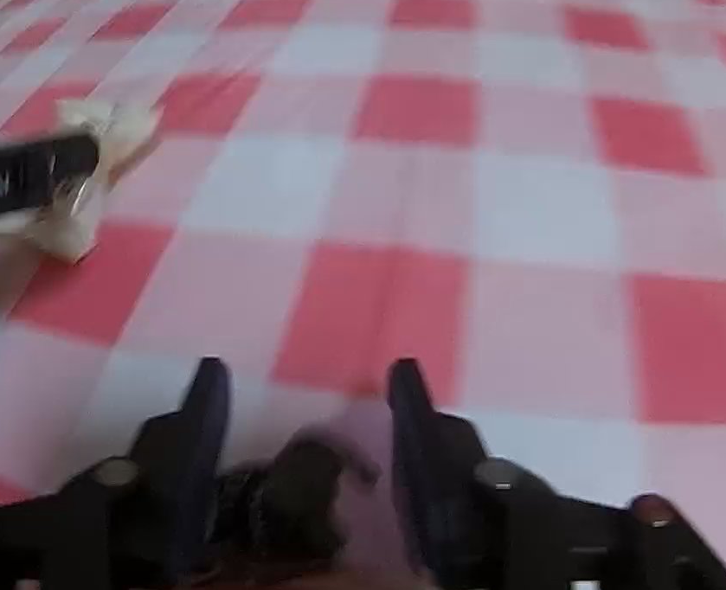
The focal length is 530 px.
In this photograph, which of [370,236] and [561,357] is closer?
[561,357]

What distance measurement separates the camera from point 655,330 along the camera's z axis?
15.2 cm

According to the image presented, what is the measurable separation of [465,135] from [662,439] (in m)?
0.144

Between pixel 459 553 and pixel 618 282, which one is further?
pixel 618 282

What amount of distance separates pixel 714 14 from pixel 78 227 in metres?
0.429

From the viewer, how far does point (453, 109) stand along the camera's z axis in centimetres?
22.6

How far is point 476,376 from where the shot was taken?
149 millimetres

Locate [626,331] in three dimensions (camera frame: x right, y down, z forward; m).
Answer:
(0.083, 0.013, 0.152)

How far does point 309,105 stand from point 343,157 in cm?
4.4

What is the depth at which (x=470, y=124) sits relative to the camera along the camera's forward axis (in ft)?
0.716

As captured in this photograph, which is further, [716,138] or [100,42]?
[100,42]

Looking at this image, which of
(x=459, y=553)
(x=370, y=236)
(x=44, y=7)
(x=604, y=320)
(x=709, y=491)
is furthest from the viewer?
(x=44, y=7)

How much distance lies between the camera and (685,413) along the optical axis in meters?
0.134

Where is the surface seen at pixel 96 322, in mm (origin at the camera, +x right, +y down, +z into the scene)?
(-91, 11, 167)

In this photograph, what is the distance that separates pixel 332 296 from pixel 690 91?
8.77 inches

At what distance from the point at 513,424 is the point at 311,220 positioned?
0.100 meters

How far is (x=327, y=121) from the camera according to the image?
22.5 centimetres

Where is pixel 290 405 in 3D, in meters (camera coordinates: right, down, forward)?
(-0.020, 0.031, 0.147)

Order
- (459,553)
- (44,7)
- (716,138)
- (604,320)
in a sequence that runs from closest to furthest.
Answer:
1. (459,553)
2. (604,320)
3. (716,138)
4. (44,7)

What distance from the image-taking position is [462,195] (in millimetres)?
192

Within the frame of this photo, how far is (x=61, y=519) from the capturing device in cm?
6.3

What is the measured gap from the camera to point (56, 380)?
0.153 m

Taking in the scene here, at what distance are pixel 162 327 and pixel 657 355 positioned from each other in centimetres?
15.8
